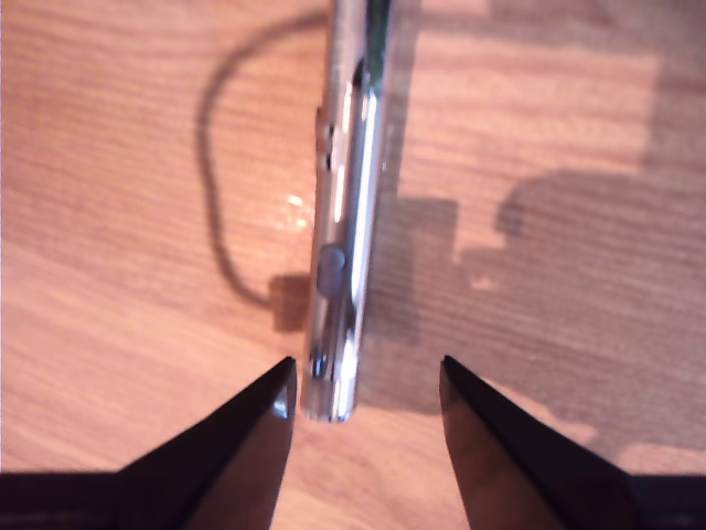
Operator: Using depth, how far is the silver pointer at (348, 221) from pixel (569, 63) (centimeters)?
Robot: I'd say 6.4 centimeters.
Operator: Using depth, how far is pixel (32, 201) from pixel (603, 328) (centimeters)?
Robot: I'd say 17.1 centimeters.
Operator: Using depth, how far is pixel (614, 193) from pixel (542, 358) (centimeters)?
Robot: I'd say 4.8 centimeters.
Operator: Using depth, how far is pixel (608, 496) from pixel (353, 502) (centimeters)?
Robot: I'd say 12.1 centimeters.
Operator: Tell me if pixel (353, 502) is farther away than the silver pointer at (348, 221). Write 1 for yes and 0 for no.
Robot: 1
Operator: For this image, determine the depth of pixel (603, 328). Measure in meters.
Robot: It's roughly 0.134 meters from the lens.
